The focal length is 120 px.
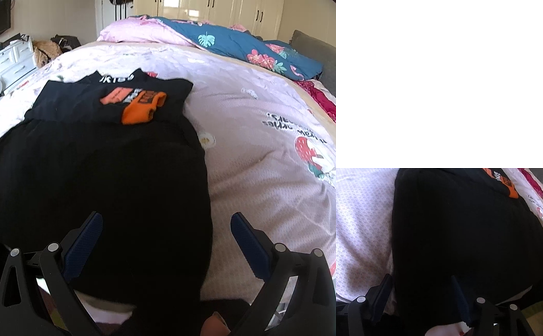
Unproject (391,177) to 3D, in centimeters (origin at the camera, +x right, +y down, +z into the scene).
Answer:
(-6.7, -11.0, 13.9)

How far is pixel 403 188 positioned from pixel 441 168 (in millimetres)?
114

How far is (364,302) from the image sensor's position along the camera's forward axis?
62mm

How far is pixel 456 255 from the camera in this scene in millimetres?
133

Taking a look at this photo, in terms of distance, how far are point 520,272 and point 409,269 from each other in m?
0.211

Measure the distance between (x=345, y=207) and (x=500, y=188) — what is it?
0.336 metres

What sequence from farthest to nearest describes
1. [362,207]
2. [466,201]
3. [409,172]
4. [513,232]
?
[513,232]
[466,201]
[409,172]
[362,207]

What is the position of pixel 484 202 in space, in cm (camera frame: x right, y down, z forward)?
(8.5, -8.7, 19.2)

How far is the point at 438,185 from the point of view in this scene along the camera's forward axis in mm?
152

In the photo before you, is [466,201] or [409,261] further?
[466,201]

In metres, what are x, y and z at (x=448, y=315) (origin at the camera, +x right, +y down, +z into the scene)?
(0.012, 0.069, 0.117)

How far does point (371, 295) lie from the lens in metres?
0.073

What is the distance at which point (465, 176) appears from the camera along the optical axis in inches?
8.19

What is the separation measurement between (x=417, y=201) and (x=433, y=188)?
39mm

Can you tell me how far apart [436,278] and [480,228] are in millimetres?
97

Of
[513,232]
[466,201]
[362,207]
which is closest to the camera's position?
[362,207]

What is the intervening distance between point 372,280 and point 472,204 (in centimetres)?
17.1

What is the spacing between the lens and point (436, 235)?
0.410 ft

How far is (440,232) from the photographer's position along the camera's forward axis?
0.128 metres

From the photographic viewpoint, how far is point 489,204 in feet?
0.644

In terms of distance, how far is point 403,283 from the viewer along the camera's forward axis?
103mm

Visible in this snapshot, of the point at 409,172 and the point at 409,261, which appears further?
the point at 409,172

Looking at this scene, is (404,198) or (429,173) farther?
(429,173)
